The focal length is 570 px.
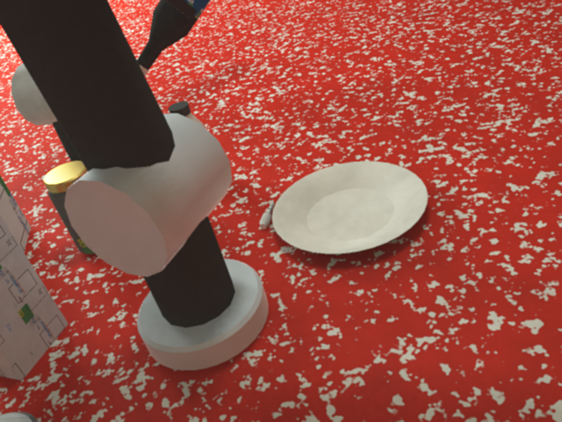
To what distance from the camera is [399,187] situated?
740 millimetres

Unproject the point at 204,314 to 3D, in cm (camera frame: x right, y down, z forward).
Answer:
(-7.8, 10.5, 57.5)

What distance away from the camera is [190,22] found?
107.3 centimetres

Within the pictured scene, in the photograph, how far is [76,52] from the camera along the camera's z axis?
0.431m

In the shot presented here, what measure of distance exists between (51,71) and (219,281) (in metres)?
0.253

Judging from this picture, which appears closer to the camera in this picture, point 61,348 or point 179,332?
point 179,332

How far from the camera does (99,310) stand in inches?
27.30

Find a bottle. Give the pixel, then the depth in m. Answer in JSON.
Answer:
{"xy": [168, 30], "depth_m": 1.061}

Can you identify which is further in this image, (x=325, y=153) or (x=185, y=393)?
(x=325, y=153)

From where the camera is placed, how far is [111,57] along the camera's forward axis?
1.467 ft

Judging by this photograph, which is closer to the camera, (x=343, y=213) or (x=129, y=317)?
(x=129, y=317)

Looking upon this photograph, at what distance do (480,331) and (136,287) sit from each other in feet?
1.352

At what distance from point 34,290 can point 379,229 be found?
406mm

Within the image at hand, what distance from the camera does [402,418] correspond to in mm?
481

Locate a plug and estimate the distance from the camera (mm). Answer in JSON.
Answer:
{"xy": [267, 216], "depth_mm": 754}

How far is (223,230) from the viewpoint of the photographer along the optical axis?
2.534ft

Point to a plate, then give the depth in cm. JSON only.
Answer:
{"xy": [349, 207], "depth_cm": 74.2}

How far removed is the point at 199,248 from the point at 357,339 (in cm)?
18.0

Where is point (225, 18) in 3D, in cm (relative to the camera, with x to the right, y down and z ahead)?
(-16.3, -56.1, 166.0)

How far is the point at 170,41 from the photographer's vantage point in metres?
1.081
